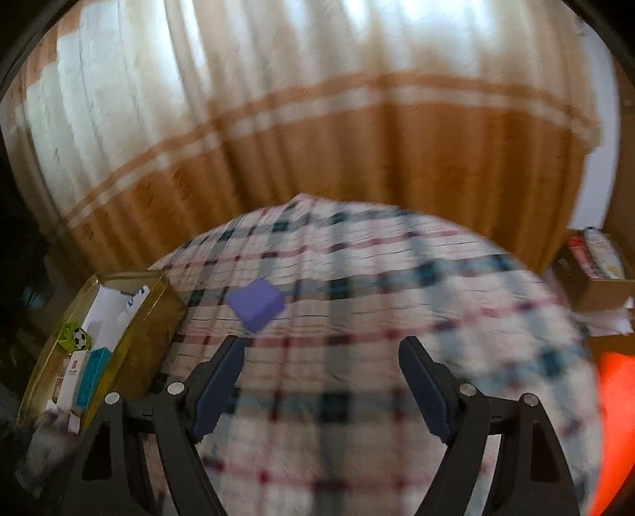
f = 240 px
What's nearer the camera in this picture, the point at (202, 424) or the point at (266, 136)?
the point at (202, 424)

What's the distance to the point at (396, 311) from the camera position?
187 mm from the camera.

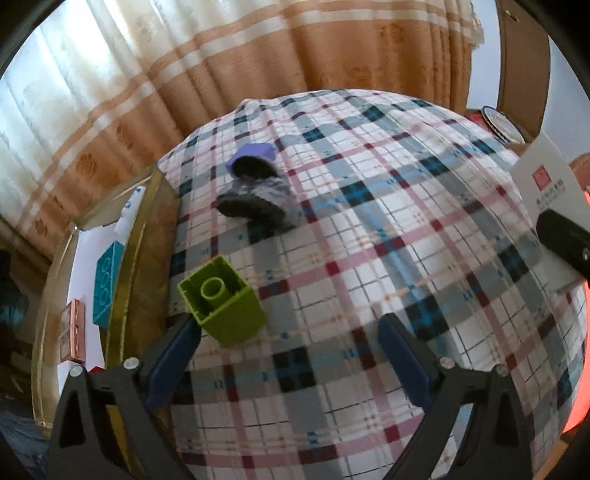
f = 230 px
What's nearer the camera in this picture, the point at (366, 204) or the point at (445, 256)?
the point at (445, 256)

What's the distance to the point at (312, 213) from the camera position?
172 mm from the camera.

